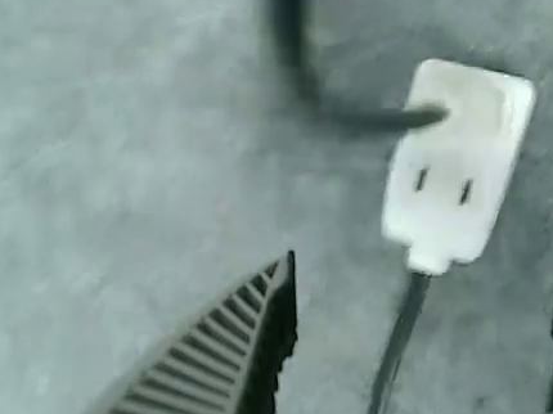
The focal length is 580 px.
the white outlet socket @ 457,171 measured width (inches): 1.2
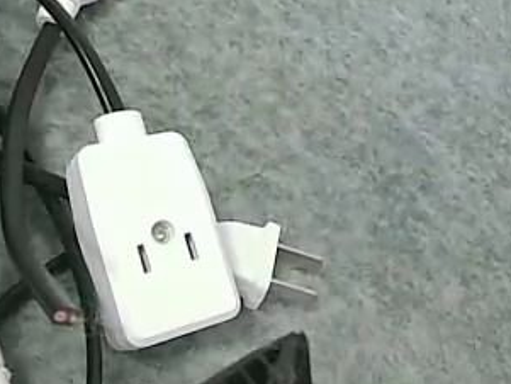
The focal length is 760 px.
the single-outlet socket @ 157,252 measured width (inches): 1.3
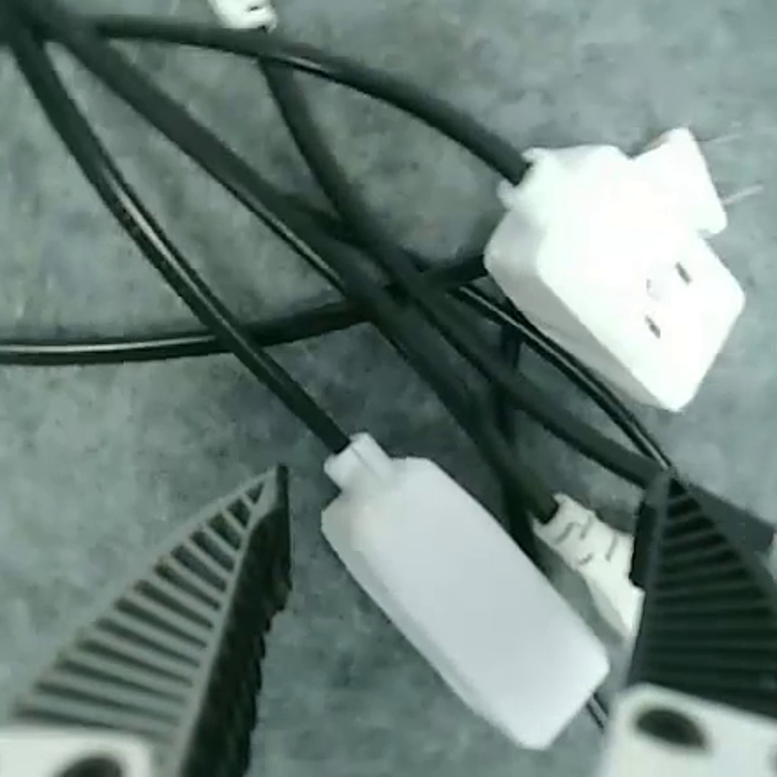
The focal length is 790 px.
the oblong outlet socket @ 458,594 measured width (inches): 0.9
